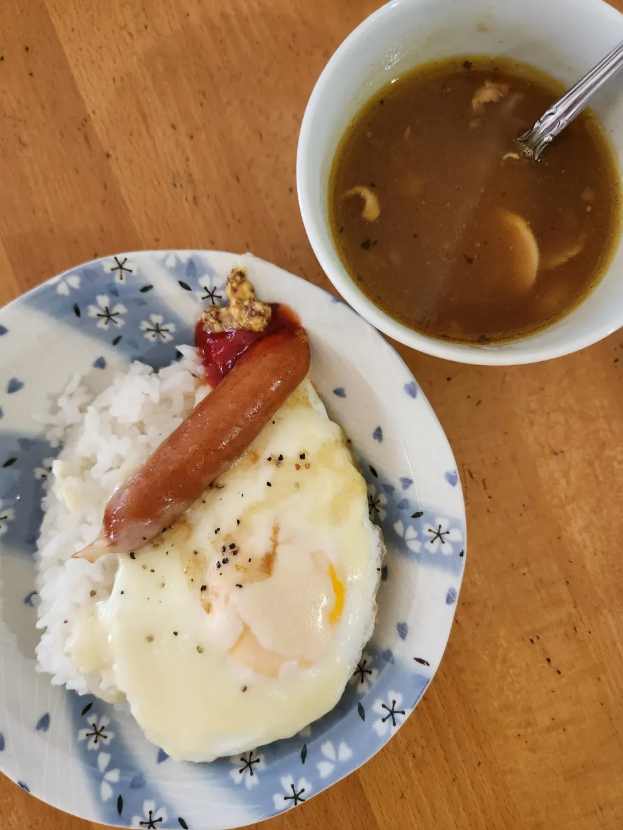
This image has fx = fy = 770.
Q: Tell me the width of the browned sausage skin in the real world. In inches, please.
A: 0.9 inches.
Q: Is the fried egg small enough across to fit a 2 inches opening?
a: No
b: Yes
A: a: No
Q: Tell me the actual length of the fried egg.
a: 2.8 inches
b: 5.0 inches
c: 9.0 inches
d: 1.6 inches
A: b: 5.0 inches
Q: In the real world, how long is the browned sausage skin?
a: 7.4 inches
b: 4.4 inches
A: b: 4.4 inches
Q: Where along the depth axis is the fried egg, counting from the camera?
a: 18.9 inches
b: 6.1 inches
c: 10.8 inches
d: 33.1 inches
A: c: 10.8 inches
